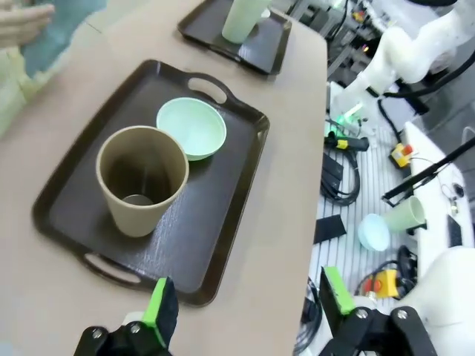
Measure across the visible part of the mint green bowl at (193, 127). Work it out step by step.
Actual size: about 11.6 cm
Edges: (169, 100), (217, 150)
Size in the image = sqrt((217 - 169)^2 + (150 - 100)^2) = 69 px
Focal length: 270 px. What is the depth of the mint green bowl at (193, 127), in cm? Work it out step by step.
Distance = focal length * actual size / size in the image = 270 * 11.6 / 69 = 45.4 cm
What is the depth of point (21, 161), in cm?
33.1
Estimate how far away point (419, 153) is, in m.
1.004
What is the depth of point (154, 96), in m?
0.481
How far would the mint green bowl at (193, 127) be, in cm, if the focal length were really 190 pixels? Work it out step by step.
Distance = focal length * actual size / size in the image = 190 * 11.6 / 69 = 31.9 cm
